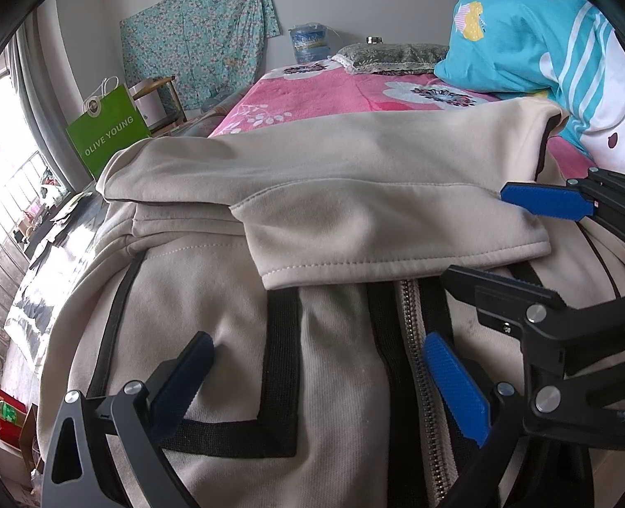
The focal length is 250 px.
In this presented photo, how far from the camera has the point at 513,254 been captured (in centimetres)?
8.7

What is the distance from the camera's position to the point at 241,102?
0.376 m

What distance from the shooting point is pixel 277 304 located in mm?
102

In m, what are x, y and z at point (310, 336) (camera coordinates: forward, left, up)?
(0.089, 0.001, -0.029)

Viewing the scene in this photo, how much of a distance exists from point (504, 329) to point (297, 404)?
7.4 cm

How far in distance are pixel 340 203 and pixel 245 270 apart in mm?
52

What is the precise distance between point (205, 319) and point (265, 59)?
181.8 centimetres

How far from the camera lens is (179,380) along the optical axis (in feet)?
0.209

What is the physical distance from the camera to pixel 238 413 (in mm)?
72

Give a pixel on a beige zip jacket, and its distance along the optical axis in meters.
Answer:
[217, 318], 0.101 meters

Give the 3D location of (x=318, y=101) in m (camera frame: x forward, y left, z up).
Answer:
(0.306, -0.008, 0.210)

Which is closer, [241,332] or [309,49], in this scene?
[241,332]

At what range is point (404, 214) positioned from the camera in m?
0.106

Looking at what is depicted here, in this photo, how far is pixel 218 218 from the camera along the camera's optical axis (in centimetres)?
12.8

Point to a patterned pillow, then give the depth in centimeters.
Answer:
(394, 55), 42.5 centimeters

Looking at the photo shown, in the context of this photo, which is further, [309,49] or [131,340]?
[309,49]

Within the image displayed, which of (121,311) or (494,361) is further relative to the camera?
(121,311)

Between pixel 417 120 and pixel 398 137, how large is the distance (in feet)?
0.138

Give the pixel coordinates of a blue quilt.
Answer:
(522,49)

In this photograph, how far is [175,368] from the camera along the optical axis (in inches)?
2.58
